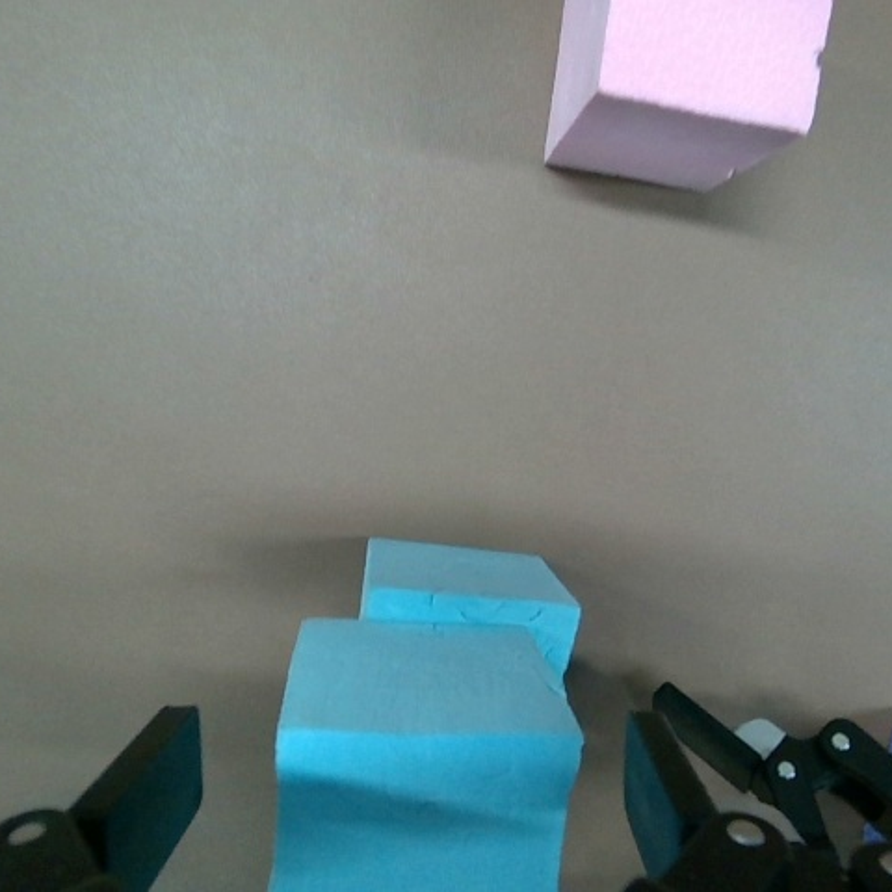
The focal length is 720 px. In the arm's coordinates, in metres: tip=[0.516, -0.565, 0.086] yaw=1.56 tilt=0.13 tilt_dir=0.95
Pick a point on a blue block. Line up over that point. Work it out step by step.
Blue block: pixel (415, 580)
Where the gripper would land: (415, 726)
Error right in the image ≈ 0.002 m
Error up in the image ≈ 0.022 m
Image right, in the arm's axes = (cos(yaw), sin(yaw)) = (cos(1.56), sin(1.56)) = (0.011, 1.000)
Image up, in the arm's axes = (-sin(yaw), cos(yaw)) = (-1.000, 0.011)
Move = error right × image right + error up × image up = 0.002 × (0.011, 1.000) + 0.022 × (-1.000, 0.011) = (-0.022, 0.002) m
Target = tip + move = (0.516, -0.565) + (-0.022, 0.002) = (0.494, -0.563) m
Distance to move = √((-0.022)² + 0.002²) = 0.022 m
Lined up before moving (within 0.02 m)? 0.022 ≥ 0.02, so no
